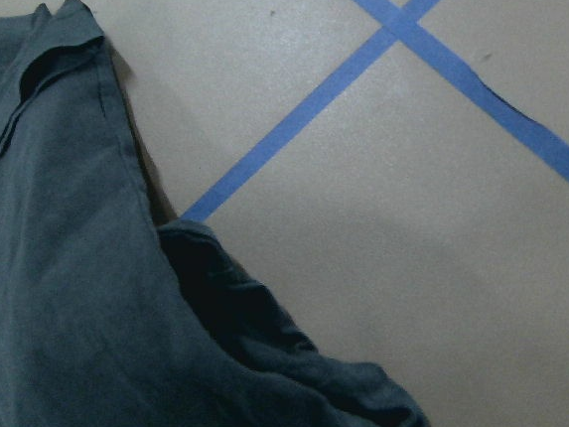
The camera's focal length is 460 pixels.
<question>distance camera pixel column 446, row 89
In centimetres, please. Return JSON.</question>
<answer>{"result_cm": 18.0}</answer>
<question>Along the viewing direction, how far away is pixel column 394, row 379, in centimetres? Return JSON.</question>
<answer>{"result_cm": 16.4}</answer>
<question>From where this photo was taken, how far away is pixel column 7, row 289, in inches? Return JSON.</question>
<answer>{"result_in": 7.5}</answer>
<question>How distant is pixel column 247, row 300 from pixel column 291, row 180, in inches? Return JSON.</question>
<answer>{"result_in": 2.1}</answer>
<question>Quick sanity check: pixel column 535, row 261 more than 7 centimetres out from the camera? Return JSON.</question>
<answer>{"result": true}</answer>
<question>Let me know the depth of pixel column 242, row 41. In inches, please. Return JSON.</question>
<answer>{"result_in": 8.7}</answer>
